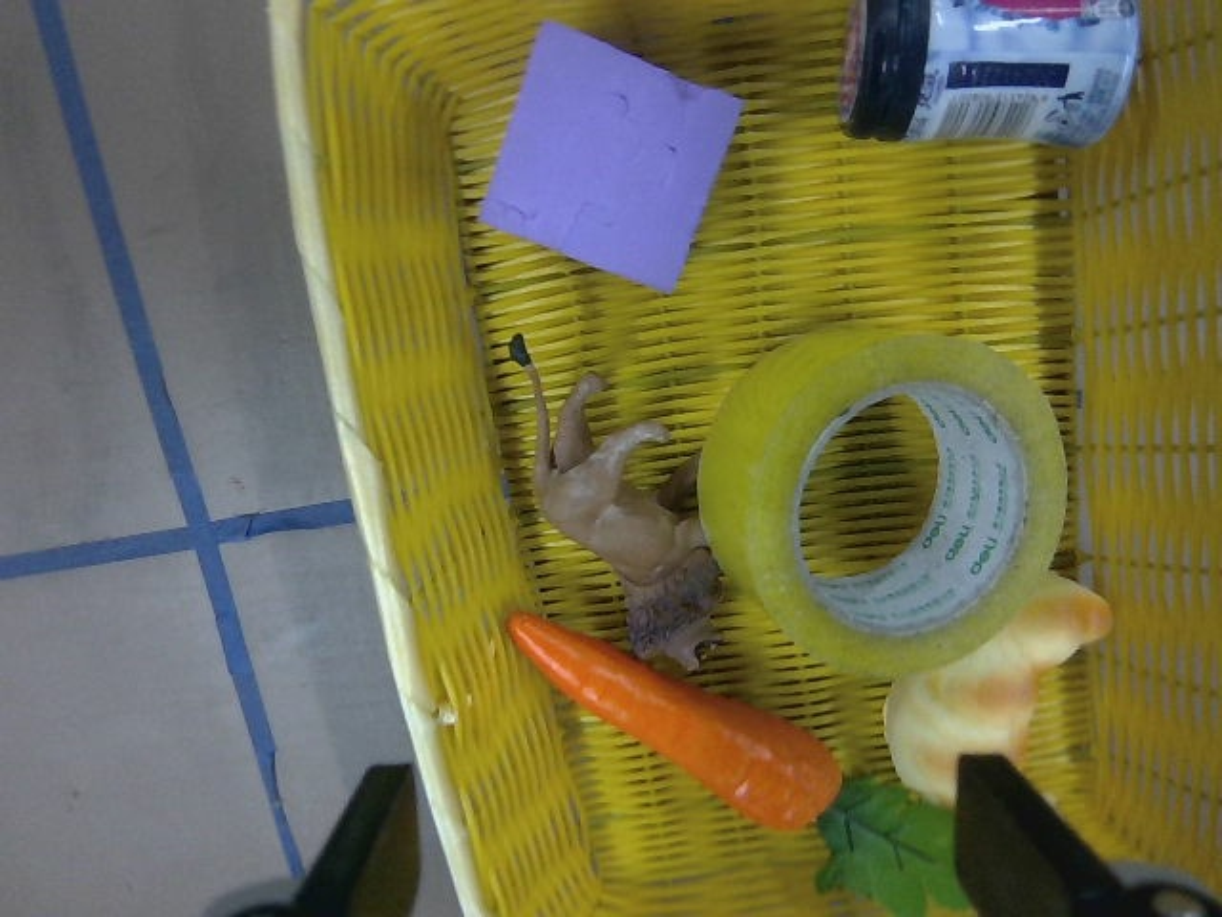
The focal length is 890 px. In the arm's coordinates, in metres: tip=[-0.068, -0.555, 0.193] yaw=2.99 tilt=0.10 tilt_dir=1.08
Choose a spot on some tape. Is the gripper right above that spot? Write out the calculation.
Tape: pixel (905, 616)
Going straight down, the gripper lands at: (666, 542)
Gap right in the image ~ 0.077 m
Gap up in the image ~ -0.020 m
Image right, in the arm's axes = (cos(yaw), sin(yaw)) = (cos(2.99), sin(2.99)) = (-0.989, 0.151)
Image up, in the arm's axes = (-sin(yaw), cos(yaw)) = (-0.151, -0.989)
Move = gap right * image right + gap up * image up = 0.077 * (-0.989, 0.151) + (-0.020) * (-0.151, -0.989) = (-0.073, 0.031) m
Goal = tip + move = (-0.068, -0.555) + (-0.073, 0.031) = (-0.141, -0.524) m
Distance to move = sqrt((-0.073)**2 + 0.031**2) = 0.079 m
Lined up (within 0.02 m)? 0.079 >= 0.02, so no
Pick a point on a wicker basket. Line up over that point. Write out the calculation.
Wicker basket: pixel (1072, 258)
Going straight down, the gripper lands at: (666, 542)
Gap right in the image ~ 0.143 m
Gap up in the image ~ 0.094 m
Image right, in the arm's axes = (cos(yaw), sin(yaw)) = (cos(2.99), sin(2.99)) = (-0.989, 0.151)
Image up, in the arm's axes = (-sin(yaw), cos(yaw)) = (-0.151, -0.989)
Move = gap right * image right + gap up * image up = 0.143 * (-0.989, 0.151) + 0.094 * (-0.151, -0.989) = (-0.156, -0.071) m
Goal = tip + move = (-0.068, -0.555) + (-0.156, -0.071) = (-0.224, -0.626) m
Distance to move = sqrt((-0.156)**2 + (-0.071)**2) = 0.171 m
Lined up already (within 0.02 m)? 0.171 >= 0.02, so no
